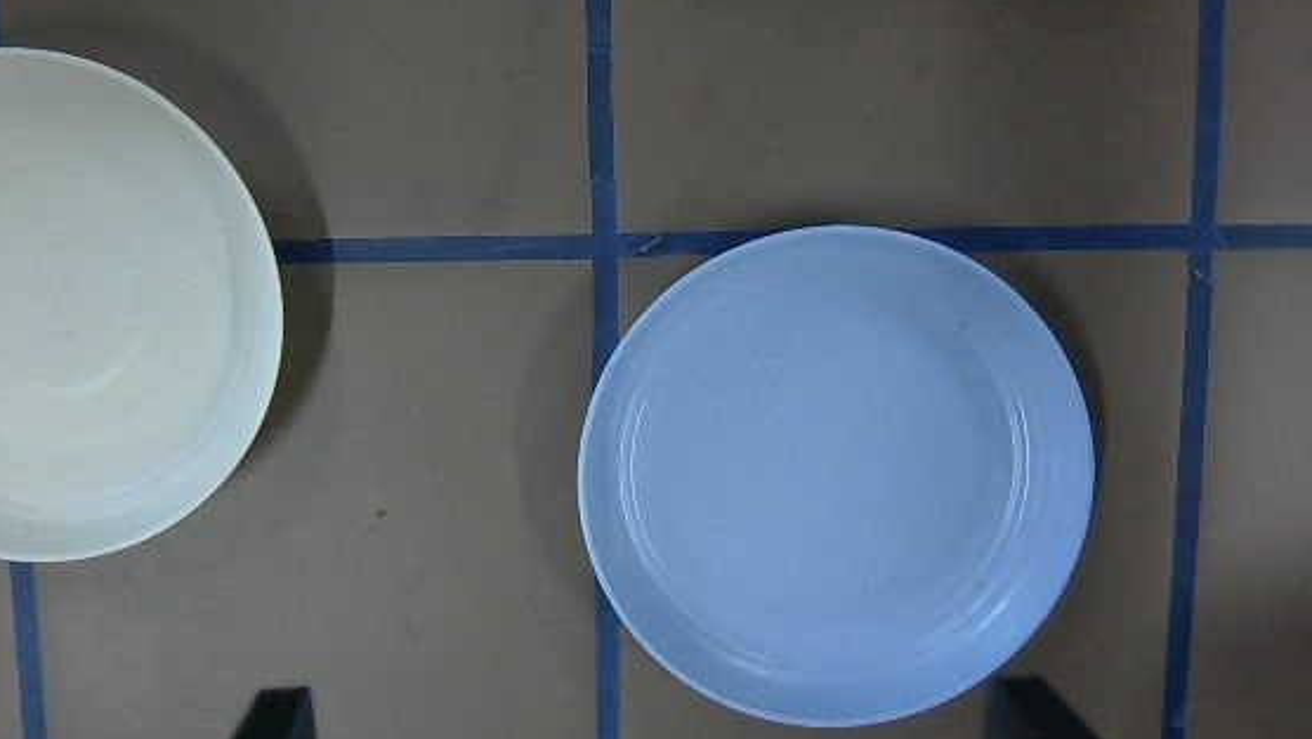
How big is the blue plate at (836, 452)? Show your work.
Real size ≈ 20.3 cm
Opposite edges: (656, 656), (1017, 296)
Size in the image = √((1017 - 656)² + (656 - 296)²) = 510 px
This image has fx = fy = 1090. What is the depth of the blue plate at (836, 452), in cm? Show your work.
Distance = focal length · real size / size in the image = 1090 · 20.3 / 510 = 43.4 cm
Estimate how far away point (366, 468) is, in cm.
45.7
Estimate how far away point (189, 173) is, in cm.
43.2
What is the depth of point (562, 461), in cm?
45.6
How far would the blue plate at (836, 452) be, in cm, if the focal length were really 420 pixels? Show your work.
Distance = focal length · real size / size in the image = 420 · 20.3 / 510 = 16.7 cm
